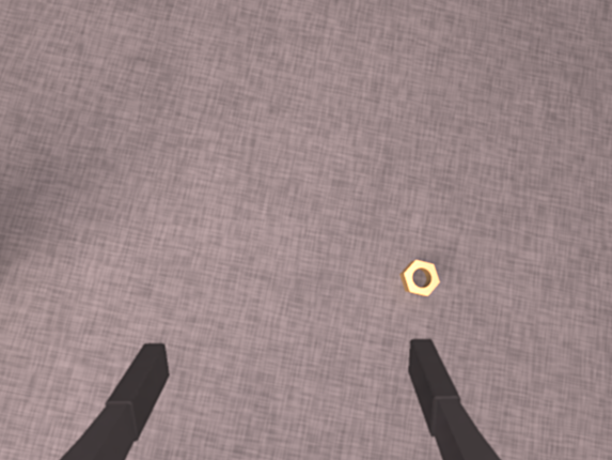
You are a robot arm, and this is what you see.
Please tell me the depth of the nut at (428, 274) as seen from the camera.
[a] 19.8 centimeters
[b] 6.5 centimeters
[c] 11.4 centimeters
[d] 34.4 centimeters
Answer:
[d]
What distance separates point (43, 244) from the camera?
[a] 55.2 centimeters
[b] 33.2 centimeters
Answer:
[b]
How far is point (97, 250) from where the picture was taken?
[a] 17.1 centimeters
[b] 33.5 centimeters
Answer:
[b]
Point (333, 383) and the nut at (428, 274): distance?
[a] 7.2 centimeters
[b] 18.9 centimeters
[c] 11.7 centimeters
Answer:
[c]
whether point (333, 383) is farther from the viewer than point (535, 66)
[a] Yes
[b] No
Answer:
[b]
